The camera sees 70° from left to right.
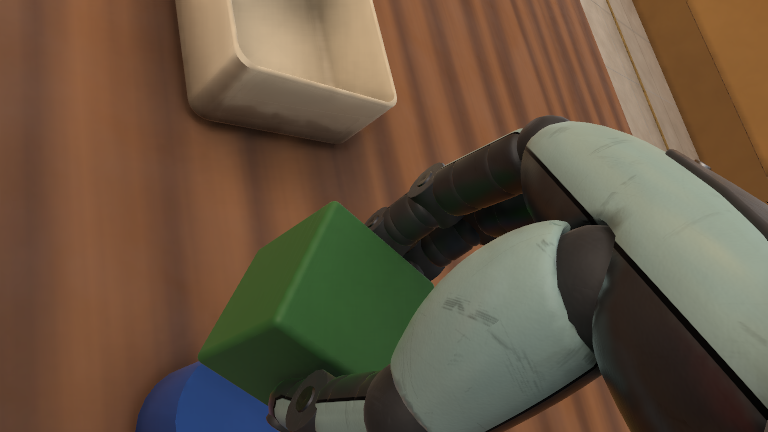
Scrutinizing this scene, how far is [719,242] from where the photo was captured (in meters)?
0.064

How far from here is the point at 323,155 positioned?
320 millimetres

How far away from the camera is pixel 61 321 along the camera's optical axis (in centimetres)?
19.7

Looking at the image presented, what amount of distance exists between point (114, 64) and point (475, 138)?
27.8 cm

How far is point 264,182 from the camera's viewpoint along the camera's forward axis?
0.928ft

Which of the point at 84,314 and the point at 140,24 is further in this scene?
the point at 140,24

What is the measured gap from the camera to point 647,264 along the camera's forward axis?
67 mm

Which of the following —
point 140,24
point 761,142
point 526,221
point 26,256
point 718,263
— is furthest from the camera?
point 761,142

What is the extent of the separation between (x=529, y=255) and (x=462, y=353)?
17 mm

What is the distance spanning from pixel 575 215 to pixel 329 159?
247mm

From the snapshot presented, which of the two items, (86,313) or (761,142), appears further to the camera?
(761,142)

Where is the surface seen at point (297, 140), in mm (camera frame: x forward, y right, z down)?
(310, -49, -43)

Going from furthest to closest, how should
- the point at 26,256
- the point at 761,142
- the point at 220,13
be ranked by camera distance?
the point at 761,142, the point at 220,13, the point at 26,256

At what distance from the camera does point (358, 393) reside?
0.332ft

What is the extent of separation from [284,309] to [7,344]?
0.125 metres

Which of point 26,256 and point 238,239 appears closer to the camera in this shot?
point 26,256

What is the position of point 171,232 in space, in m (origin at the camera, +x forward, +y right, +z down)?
(0.238, -0.092, 0.007)

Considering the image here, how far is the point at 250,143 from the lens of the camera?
28.6 centimetres

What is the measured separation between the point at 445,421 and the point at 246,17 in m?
0.285

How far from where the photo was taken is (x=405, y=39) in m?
0.429

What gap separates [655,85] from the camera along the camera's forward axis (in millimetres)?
4177

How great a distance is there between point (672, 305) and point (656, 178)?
2.4 centimetres

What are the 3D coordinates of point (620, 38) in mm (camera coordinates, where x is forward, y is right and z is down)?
(3982, 1711, -1284)
